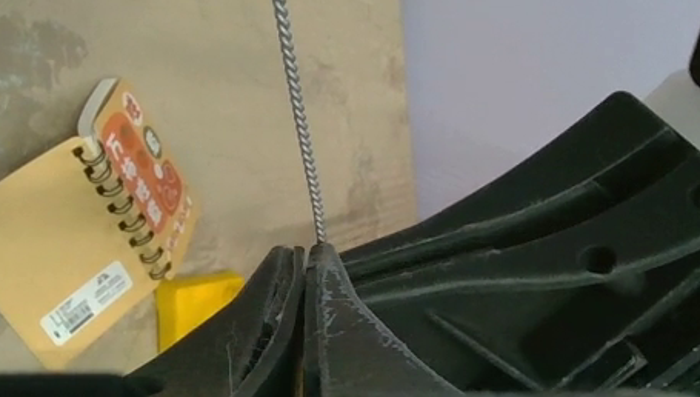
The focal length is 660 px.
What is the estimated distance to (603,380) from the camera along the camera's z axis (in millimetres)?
185

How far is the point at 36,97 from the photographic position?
0.35 metres

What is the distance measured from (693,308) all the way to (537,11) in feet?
2.12

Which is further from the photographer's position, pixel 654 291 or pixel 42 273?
pixel 42 273

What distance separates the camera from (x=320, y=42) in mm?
634

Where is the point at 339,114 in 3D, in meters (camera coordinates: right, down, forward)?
(-0.011, -0.085, 0.662)

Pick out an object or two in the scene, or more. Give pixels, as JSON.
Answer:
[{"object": "brush", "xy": [293, 96]}]

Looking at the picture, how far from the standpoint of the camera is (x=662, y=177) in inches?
7.26

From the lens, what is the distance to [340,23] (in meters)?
0.68

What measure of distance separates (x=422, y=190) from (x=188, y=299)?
1.512 feet

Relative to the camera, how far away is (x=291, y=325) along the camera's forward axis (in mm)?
98

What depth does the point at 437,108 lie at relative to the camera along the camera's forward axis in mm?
832

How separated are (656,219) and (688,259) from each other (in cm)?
1.4

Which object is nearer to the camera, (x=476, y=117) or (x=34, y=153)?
(x=34, y=153)

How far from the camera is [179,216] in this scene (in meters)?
0.42

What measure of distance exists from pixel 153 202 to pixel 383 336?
0.32 meters

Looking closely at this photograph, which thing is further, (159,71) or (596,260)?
(159,71)

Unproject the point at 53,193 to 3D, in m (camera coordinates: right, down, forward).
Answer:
(-0.150, -0.003, 0.332)
